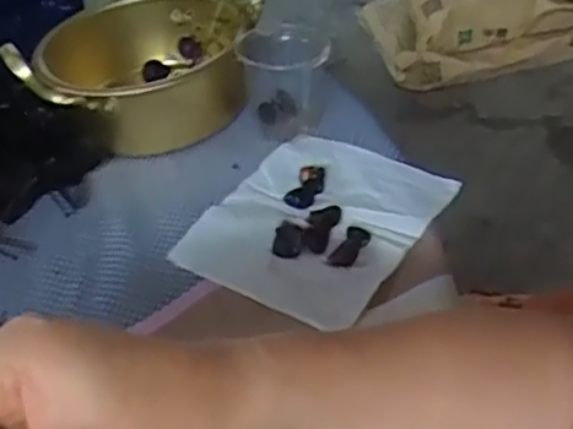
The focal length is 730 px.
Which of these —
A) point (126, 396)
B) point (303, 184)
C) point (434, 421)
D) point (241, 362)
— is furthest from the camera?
point (303, 184)

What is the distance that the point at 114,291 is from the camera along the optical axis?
18.68 inches

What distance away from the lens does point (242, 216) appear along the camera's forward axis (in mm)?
507

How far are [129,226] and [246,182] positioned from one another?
0.090m

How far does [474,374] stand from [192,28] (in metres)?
0.399

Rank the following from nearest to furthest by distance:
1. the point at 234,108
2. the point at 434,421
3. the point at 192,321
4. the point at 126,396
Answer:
the point at 126,396 → the point at 434,421 → the point at 192,321 → the point at 234,108

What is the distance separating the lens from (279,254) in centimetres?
47.6

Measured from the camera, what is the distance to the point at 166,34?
0.662 meters

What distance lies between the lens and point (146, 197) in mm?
541

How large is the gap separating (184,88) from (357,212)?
161 millimetres

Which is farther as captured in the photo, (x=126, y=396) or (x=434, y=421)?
(x=434, y=421)

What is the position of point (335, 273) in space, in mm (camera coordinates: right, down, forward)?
(31, 37, 457)

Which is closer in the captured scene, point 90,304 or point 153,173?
point 90,304

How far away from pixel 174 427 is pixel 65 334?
4.5cm

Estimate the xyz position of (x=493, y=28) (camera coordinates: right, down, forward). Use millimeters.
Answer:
(661, -593, 2348)

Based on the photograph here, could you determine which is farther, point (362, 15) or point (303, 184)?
point (362, 15)

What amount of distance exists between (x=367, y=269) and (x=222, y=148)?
0.595ft

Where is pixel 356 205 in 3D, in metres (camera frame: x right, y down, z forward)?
(0.048, -0.006, 0.505)

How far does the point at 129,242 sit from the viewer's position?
1.655 ft

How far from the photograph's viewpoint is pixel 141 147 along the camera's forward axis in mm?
572

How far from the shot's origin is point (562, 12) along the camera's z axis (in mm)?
2300

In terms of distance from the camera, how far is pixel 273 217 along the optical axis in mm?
505

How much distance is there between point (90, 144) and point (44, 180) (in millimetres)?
49
